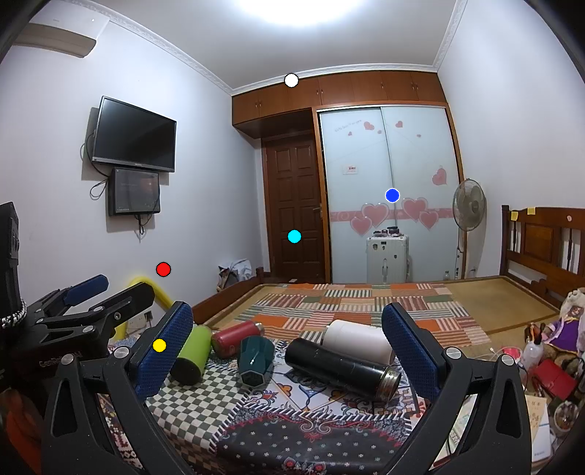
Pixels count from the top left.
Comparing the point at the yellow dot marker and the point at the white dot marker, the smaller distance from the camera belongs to the point at the yellow dot marker.
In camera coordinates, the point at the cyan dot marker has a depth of 3.091 metres.
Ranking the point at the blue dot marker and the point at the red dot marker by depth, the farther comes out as the point at the blue dot marker.
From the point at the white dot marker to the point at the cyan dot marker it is 2.053 metres.
